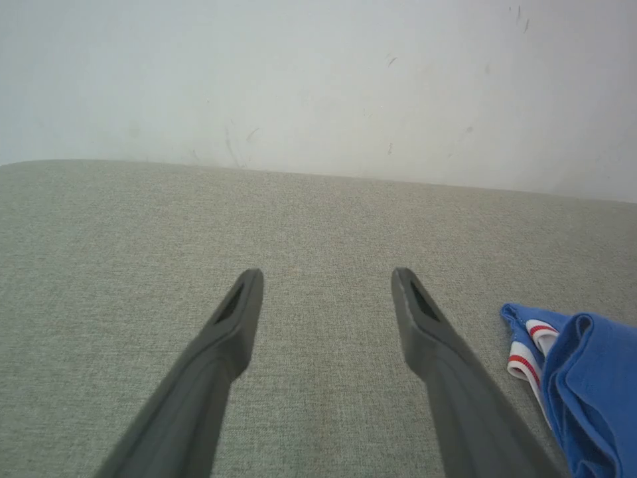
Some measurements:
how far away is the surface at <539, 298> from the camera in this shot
0.26 m.
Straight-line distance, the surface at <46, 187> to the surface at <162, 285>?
0.22 m.
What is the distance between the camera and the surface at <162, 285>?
0.25 m.
